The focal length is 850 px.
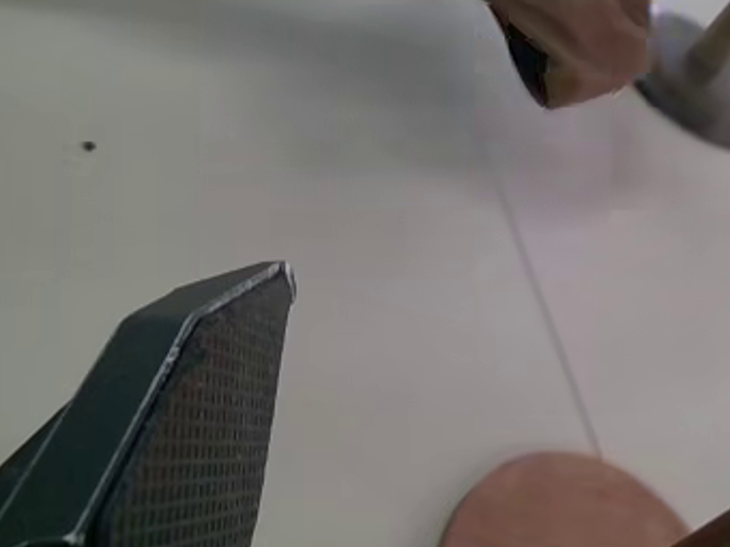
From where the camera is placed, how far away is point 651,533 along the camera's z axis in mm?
367

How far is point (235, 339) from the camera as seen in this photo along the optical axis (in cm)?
8.6

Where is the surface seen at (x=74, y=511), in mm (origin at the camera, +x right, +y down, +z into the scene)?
(-20, 16, 61)

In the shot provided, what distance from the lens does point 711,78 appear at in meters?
0.60

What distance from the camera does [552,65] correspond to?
0.44 m

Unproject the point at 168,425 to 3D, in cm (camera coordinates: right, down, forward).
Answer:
(-1.5, 1.2, 7.0)

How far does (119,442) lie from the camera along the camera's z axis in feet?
0.21

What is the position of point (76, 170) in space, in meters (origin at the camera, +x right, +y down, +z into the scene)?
(-0.124, -0.045, 0.382)

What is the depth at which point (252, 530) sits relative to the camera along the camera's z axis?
0.303ft

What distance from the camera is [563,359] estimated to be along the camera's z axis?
43.2 cm

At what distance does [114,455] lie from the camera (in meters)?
0.07

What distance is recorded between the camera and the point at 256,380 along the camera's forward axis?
0.307 feet
